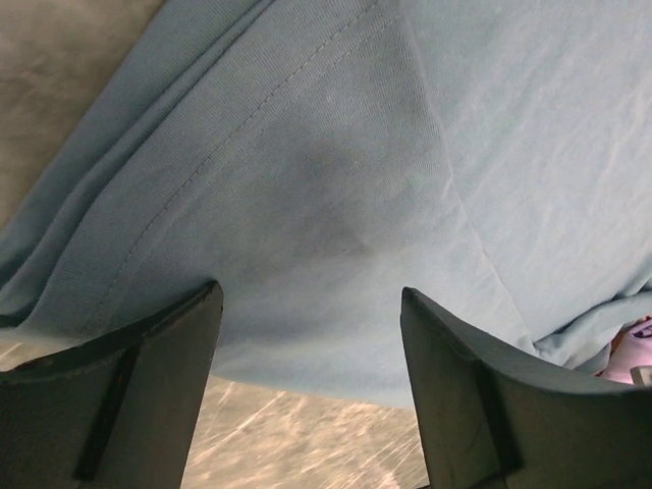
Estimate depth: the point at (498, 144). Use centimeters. 19.4
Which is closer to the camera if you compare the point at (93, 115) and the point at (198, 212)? point at (93, 115)
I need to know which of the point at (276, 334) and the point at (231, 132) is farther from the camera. point at (276, 334)
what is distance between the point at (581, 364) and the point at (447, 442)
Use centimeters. 54.2
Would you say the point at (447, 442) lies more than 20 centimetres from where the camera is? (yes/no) No.
